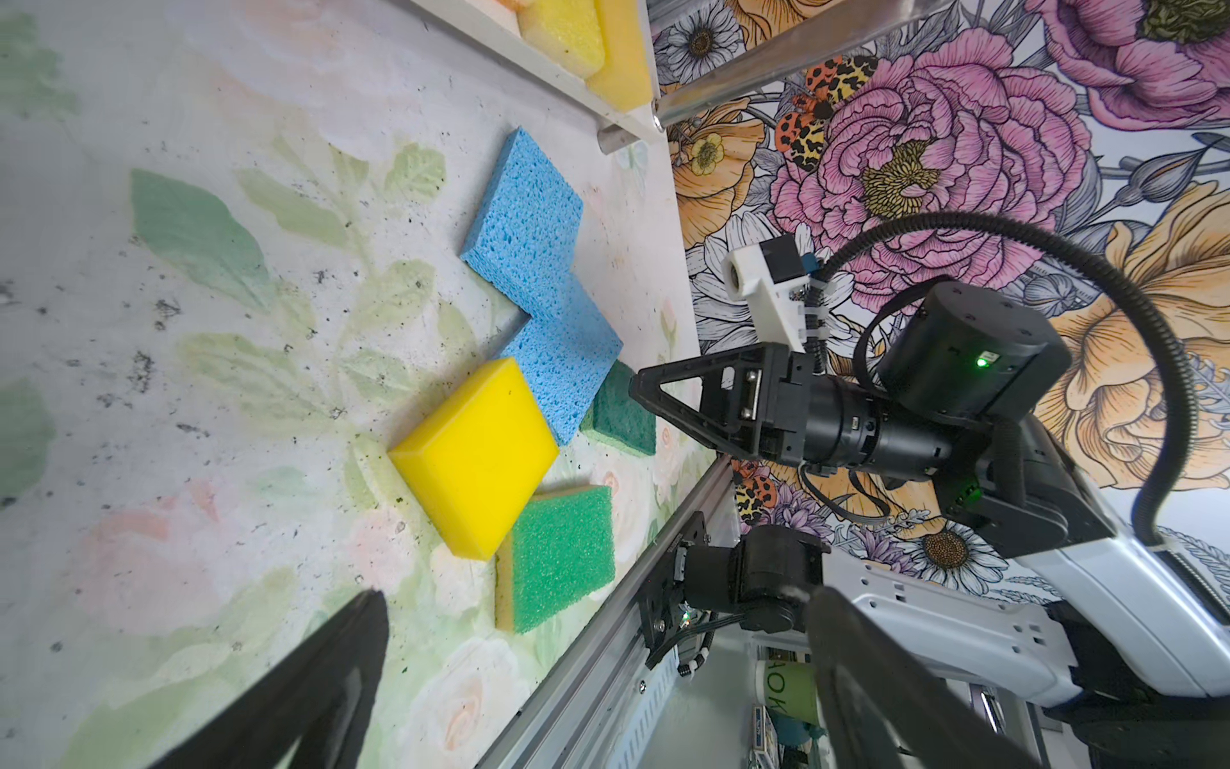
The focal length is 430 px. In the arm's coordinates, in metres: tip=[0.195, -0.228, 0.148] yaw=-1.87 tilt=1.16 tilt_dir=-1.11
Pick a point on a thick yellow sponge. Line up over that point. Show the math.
Thick yellow sponge: pixel (561, 30)
Going straight down, the gripper lands at: (282, 556)
Error right in the image ≈ 0.072 m
Error up in the image ≈ 0.261 m
Image right, in the arm's axes = (cos(yaw), sin(yaw)) = (cos(-1.87), sin(-1.87)) = (-0.295, -0.956)
Image up, in the arm's axes = (-sin(yaw), cos(yaw)) = (0.956, -0.295)
Move = error right · image right + error up · image up = 0.072 · (-0.295, -0.956) + 0.261 · (0.956, -0.295) = (0.228, -0.146) m
Target = tip + move = (0.195, -0.228) + (0.228, -0.146) = (0.423, -0.374) m
Distance to move = √(0.228² + (-0.146)²) = 0.271 m
Lined up already (within 0.02 m)? 0.271 ≥ 0.02, so no
